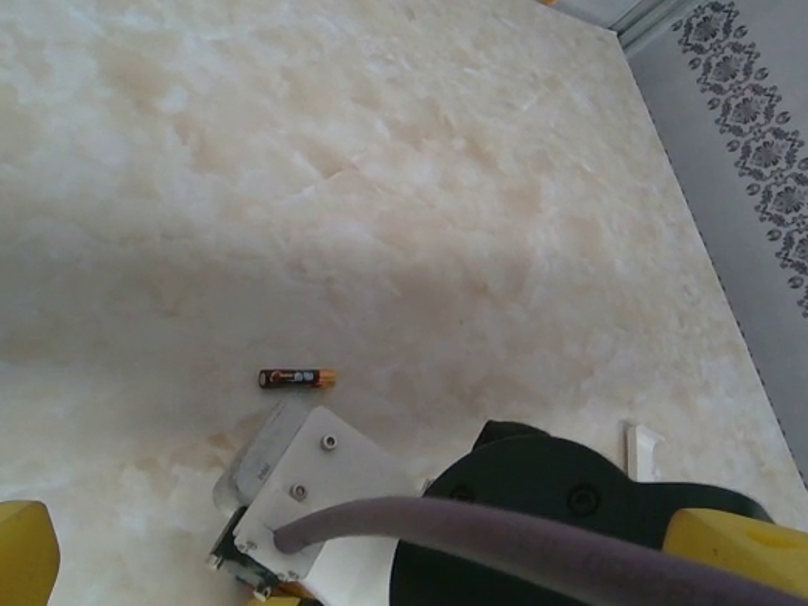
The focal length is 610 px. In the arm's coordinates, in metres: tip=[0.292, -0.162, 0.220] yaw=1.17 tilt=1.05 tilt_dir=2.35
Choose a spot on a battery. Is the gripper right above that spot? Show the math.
Battery: pixel (273, 377)
Spot straight below the gripper: (77, 587)
Offset right in the picture ≈ 0.074 m
Offset up in the picture ≈ 0.104 m
Picture right, in the arm's axes = (cos(yaw), sin(yaw)) = (cos(1.17), sin(1.17)) = (0.390, 0.921)
Picture up, in the arm's axes = (-sin(yaw), cos(yaw)) = (-0.921, 0.390)
Move = offset right × picture right + offset up × picture up = 0.074 × (0.390, 0.921) + 0.104 × (-0.921, 0.390) = (-0.067, 0.109) m
Goal = tip + move = (0.292, -0.162) + (-0.067, 0.109) = (0.225, -0.053) m
Distance to move = √((-0.067)² + 0.109²) = 0.128 m
Lined up (within 0.02 m)? 0.128 ≥ 0.02, so no
